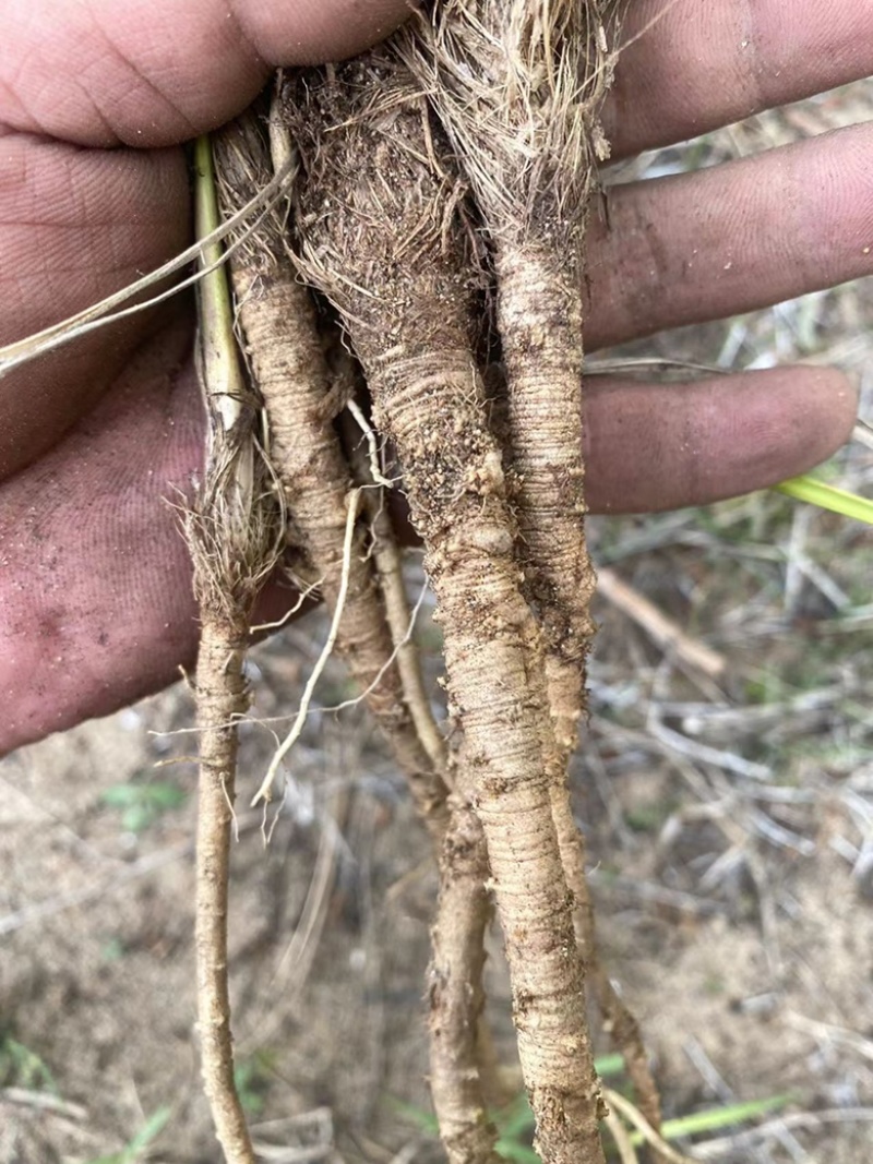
1. Where along the depth axis is the root seen at <227, 613>, counting from the camera?
(A) 36.1 cm
(B) 17.0 cm
B
